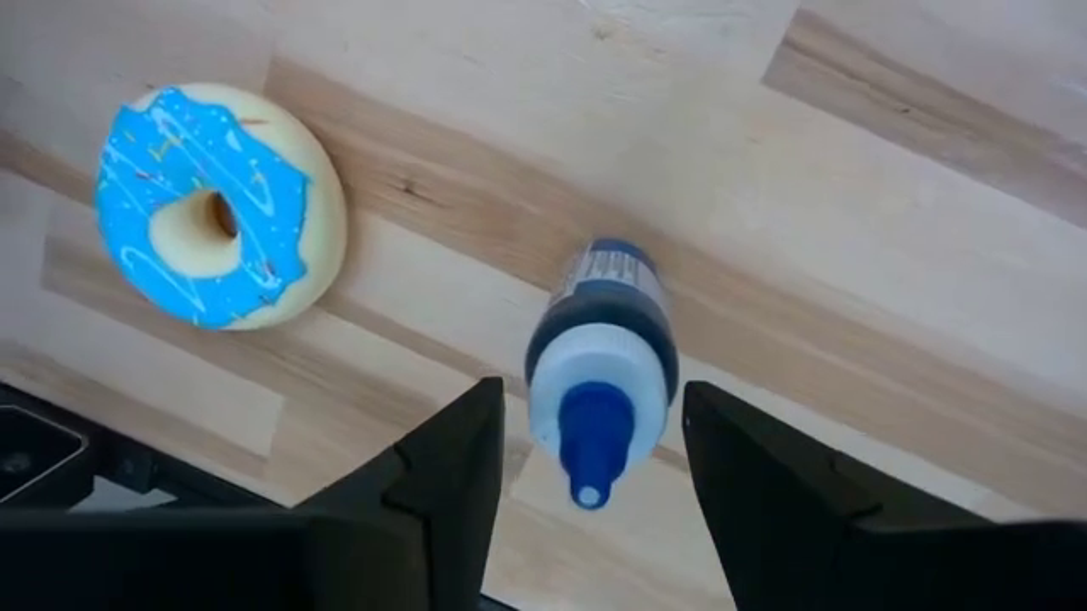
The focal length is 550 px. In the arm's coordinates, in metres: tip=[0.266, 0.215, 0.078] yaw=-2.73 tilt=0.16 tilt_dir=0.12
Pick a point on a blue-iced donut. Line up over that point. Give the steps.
Blue-iced donut: at (216, 207)
Going straight down, the gripper lands at: (615, 282)
Offset right in the image ≈ -0.137 m
Offset up in the image ≈ 0.025 m
Image right, in the arm's axes = (cos(yaw), sin(yaw)) = (cos(-2.73), sin(-2.73)) = (-0.916, -0.400)
Image up, in the arm's axes = (-sin(yaw), cos(yaw)) = (0.400, -0.916)
Move = offset right × image right + offset up × image up = -0.137 × (-0.916, -0.400) + 0.025 × (0.400, -0.916) = (0.135, 0.032) m
Goal = tip + move = (0.266, 0.215) + (0.135, 0.032) = (0.401, 0.247) m
Distance to move = √(0.135² + 0.032²) = 0.139 m
Lined up already (within 0.02 m)? 0.139 ≥ 0.02, so no
